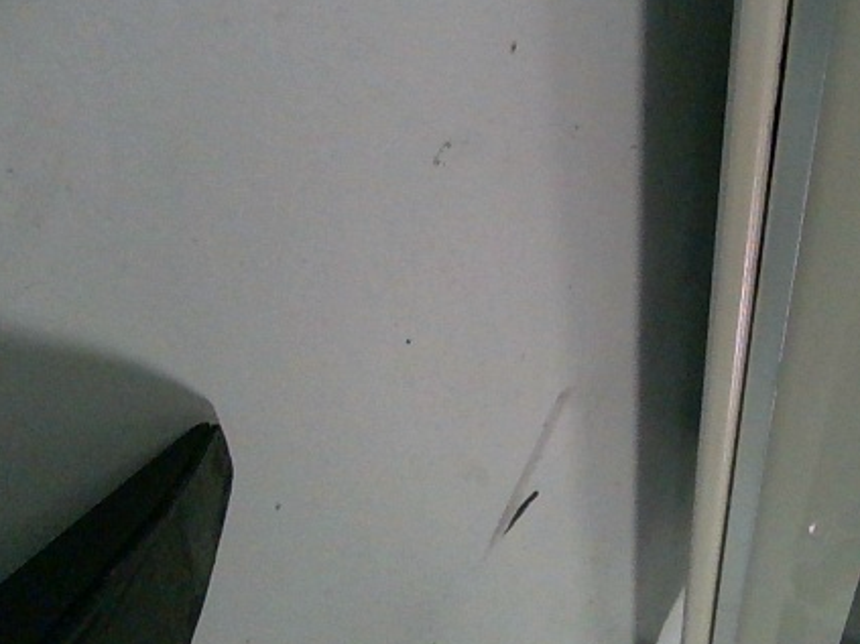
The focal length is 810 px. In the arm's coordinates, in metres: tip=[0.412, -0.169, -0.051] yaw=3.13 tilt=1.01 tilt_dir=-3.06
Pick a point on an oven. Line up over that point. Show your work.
Oven: pixel (824, 435)
Where the gripper would land: (355, 360)
Error right in the image: about 0.081 m
Error up in the image: about -0.041 m
Image right, in the arm's axes = (cos(yaw), sin(yaw)) = (cos(3.13), sin(3.13)) = (-1.000, 0.012)
Image up, in the arm's axes = (-sin(yaw), cos(yaw)) = (-0.012, -1.000)
Move = error right * image right + error up * image up = 0.081 * (-1.000, 0.012) + (-0.041) * (-0.012, -1.000) = (-0.081, 0.042) m
Goal = tip + move = (0.412, -0.169) + (-0.081, 0.042) = (0.331, -0.127) m
Distance to move = sqrt((-0.081)^2 + 0.042^2) = 0.091 m
Lined up before the move (within 0.02 m)? 0.091 >= 0.02, so no
